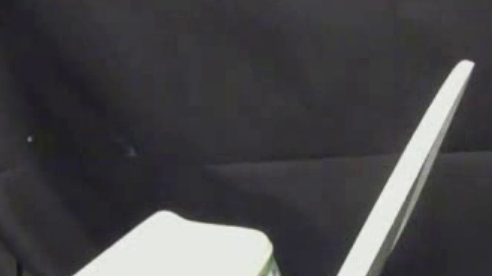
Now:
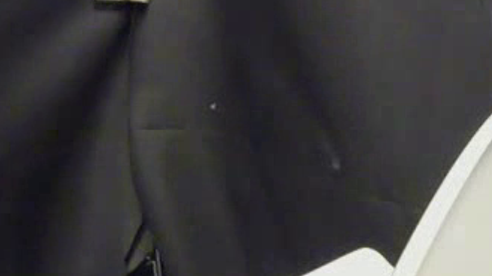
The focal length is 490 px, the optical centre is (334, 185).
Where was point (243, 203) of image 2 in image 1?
[85, 214]
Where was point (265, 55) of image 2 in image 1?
[47, 81]
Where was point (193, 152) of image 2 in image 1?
[28, 184]
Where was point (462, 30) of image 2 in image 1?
[185, 5]
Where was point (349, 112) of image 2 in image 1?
[126, 105]
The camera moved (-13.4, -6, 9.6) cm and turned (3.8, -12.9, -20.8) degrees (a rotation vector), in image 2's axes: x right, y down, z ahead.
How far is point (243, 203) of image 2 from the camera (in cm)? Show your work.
Same point in image 1: (85, 214)
Lens distortion: too large to triangulate
Depth by eye ≈ 96.8 cm
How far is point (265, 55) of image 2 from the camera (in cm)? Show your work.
Same point in image 1: (47, 81)
Lens distortion: too large to triangulate
Depth by eye ≈ 85.1 cm
